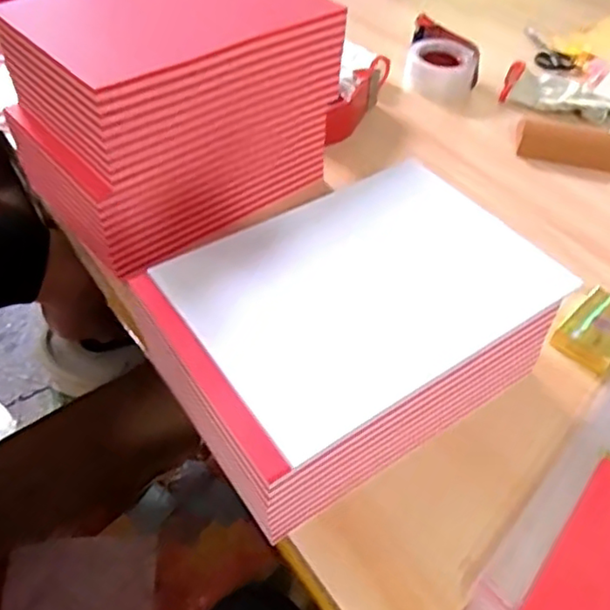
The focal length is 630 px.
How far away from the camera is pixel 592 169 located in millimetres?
830

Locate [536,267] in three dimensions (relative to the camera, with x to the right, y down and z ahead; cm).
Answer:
(19.4, -3.2, 53.5)

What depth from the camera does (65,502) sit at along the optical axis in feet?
3.282

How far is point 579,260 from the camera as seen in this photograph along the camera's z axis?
0.751 m

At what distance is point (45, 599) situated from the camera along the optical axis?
41.08 inches

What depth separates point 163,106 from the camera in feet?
1.816

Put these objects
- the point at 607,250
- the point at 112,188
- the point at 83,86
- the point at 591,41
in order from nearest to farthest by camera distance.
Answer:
the point at 83,86
the point at 112,188
the point at 607,250
the point at 591,41

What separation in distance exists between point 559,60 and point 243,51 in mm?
650

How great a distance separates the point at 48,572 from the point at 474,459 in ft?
2.718

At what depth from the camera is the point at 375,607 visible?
459 millimetres

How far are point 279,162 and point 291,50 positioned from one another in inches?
4.97

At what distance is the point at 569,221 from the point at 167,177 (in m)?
0.495

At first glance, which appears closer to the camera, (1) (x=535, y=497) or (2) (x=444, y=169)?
(1) (x=535, y=497)

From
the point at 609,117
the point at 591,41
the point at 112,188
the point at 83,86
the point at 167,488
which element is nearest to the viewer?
the point at 83,86

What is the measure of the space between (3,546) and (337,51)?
801 mm

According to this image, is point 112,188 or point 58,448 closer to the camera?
point 112,188

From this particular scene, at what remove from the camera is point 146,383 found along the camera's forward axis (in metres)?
0.976

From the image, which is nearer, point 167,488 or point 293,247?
point 293,247

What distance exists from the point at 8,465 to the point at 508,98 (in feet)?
2.915

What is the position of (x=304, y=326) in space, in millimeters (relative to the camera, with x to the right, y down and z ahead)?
(-1, 17, 507)

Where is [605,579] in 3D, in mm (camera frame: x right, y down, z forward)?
(209, 191, 458)

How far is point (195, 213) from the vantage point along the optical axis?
665 mm

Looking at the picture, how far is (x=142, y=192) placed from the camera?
596 mm
